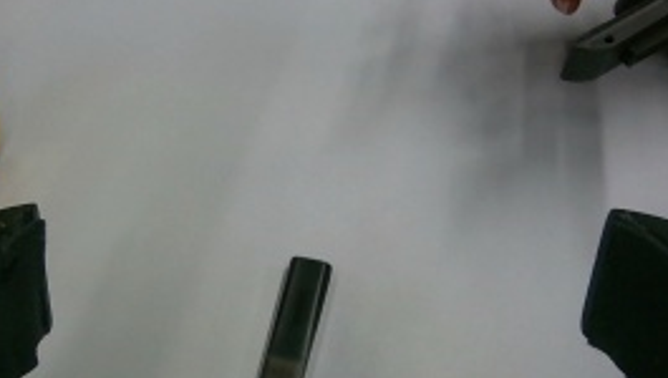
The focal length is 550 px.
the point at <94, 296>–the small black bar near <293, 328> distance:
8.9 cm
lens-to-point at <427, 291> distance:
24.1 cm
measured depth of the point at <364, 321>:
22.9 cm
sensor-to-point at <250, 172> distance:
27.7 cm
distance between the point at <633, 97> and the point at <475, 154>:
10.4 cm
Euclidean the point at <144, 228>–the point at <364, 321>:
11.1 cm
